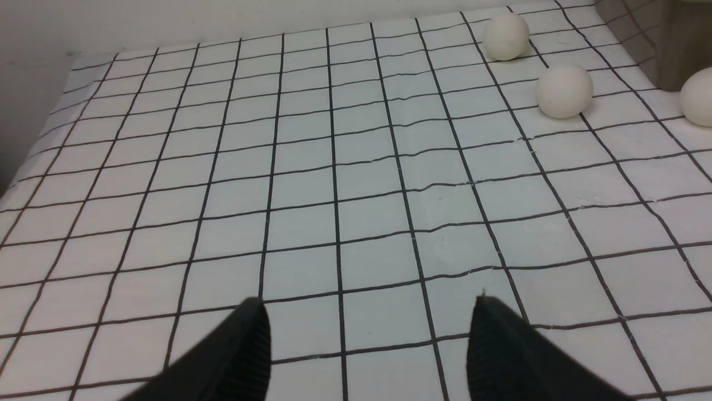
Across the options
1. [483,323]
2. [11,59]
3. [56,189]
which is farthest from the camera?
[11,59]

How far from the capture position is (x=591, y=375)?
8.3 centimetres

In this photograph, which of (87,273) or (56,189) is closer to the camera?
(87,273)

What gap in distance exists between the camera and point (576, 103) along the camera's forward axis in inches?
14.51

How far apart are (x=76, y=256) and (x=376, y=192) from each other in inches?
8.23

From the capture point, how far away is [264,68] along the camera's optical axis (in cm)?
50.2

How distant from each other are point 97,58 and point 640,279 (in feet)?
1.87

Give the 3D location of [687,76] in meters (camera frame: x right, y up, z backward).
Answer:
(0.245, 0.097, -0.375)

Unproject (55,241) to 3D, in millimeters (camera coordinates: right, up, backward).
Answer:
(-214, -24, -356)

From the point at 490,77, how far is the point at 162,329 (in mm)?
329

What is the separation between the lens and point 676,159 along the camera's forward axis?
13.37 inches

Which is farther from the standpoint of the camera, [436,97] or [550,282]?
[436,97]

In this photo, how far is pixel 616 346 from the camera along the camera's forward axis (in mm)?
251

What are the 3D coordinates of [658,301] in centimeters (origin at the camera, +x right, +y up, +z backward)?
(15.8, -5.0, -26.6)

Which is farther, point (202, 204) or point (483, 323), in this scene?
point (202, 204)

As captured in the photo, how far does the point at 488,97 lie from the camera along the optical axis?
41.8cm

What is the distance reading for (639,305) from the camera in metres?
0.27

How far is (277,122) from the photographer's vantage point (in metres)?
0.43

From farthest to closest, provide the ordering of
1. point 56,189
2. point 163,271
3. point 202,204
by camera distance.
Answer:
point 56,189 > point 202,204 > point 163,271

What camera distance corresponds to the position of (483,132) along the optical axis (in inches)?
15.16

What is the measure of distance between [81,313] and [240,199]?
124mm

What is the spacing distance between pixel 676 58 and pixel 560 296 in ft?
0.71

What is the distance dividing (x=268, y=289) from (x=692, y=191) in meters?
0.27
